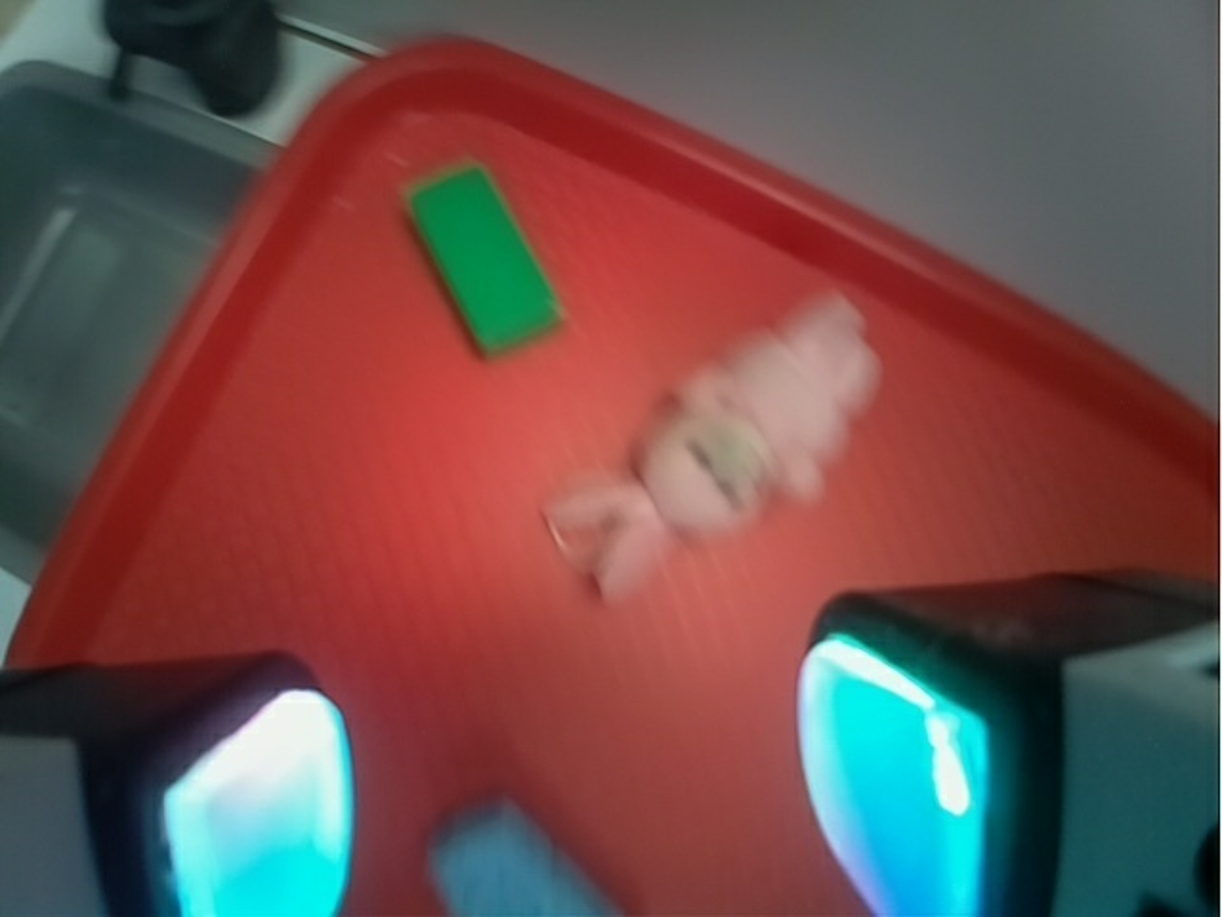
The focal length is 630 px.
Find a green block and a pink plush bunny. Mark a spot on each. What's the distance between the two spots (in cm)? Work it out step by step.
Green block: at (482, 253), depth ~ 19.8 cm
Pink plush bunny: at (749, 430), depth ~ 18.3 cm
Difference across the image ~ 9.8 cm
Depth difference = 19.8 - 18.3 = 1.5 cm
Total distance = sqrt(difference across the image**2 + depth difference**2) = sqrt(9.8**2 + 1.5**2) = 9.9 cm
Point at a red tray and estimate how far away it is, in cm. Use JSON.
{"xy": [319, 486], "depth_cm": 19.8}
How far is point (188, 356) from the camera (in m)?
0.189
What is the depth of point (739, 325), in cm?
21.5
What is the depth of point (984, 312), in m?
0.211
